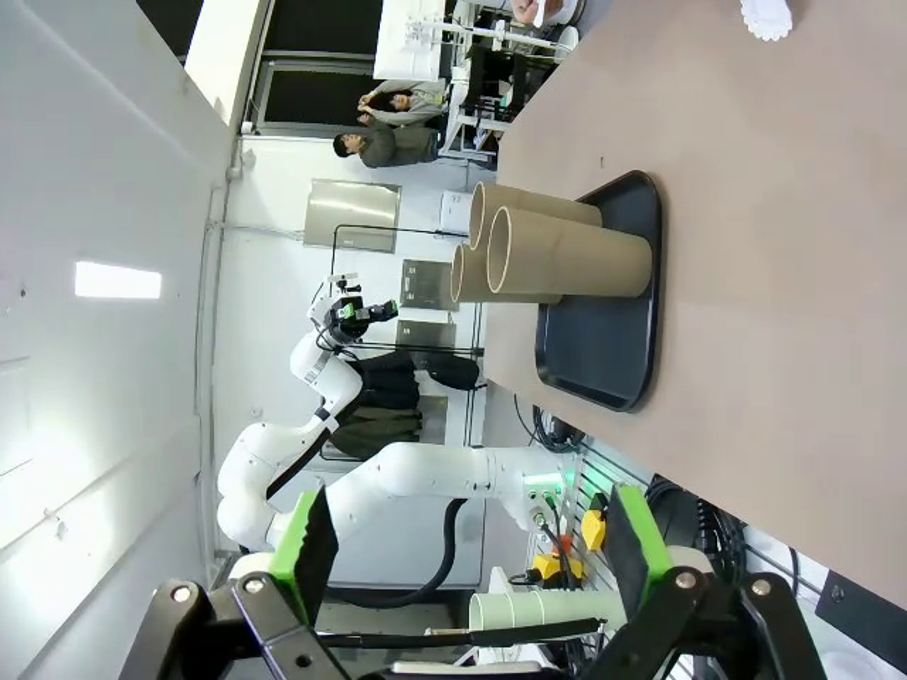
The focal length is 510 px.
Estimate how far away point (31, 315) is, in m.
1.592
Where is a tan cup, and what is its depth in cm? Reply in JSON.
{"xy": [540, 254], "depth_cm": 46.5}
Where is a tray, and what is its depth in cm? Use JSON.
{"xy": [593, 340], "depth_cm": 63.6}
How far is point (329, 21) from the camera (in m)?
4.192
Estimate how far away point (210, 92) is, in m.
3.721
